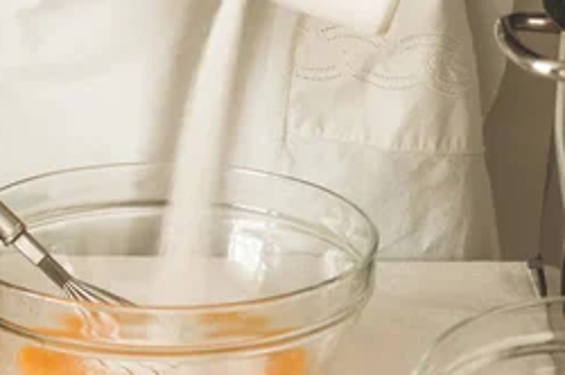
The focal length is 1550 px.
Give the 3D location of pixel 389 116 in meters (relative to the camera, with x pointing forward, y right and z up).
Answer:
(1.35, 0.09, 0.06)

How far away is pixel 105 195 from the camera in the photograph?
1.08 meters

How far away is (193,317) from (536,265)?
345 mm

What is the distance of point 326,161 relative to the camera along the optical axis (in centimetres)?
136

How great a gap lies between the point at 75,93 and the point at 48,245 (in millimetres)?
287

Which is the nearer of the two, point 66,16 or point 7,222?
point 7,222

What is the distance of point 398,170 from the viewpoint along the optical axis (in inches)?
53.6

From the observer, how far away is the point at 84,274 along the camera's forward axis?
1.05 metres

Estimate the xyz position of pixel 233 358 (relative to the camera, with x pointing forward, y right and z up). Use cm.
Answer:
(86, -3, -10)

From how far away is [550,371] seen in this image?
0.90 m

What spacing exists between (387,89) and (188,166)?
30 centimetres

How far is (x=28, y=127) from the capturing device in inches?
52.8

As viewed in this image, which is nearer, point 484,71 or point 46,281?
point 46,281

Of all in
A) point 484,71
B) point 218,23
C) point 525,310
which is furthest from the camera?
point 484,71

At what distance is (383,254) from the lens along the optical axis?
1.34 metres

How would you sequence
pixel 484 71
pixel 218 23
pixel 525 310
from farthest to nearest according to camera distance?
pixel 484 71 > pixel 218 23 > pixel 525 310

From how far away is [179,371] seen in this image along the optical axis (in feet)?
2.83

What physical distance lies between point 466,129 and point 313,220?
1.16 ft

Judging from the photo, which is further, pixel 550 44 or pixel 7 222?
pixel 550 44

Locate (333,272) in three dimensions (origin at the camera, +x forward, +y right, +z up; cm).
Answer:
(104, 3, -6)

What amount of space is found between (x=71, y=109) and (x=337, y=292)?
508mm

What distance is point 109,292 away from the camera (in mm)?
999

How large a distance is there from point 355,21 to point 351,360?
238 millimetres
